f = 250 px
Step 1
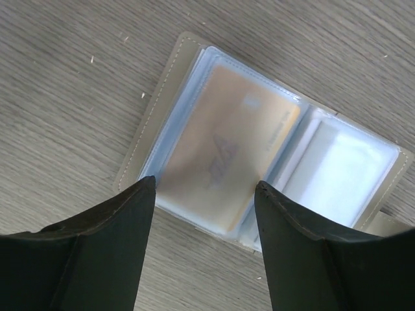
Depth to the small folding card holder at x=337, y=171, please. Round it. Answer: 16 cm
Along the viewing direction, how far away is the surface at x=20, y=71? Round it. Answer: 14 cm
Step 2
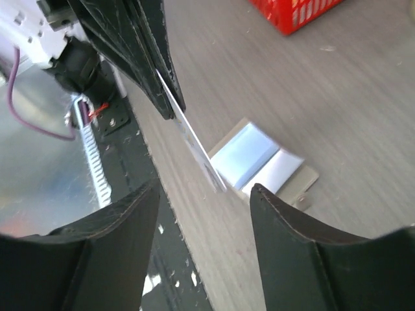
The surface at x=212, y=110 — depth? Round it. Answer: 47 cm
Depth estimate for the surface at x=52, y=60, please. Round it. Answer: 42 cm
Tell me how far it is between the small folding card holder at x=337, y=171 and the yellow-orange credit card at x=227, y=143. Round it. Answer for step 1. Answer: 7 cm
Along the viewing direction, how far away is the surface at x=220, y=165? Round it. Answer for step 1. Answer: 15 cm
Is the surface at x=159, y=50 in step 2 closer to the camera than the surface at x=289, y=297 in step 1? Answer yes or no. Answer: no
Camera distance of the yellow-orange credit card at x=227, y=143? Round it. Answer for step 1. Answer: 15 cm
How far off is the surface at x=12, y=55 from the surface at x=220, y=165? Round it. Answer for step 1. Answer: 13 cm
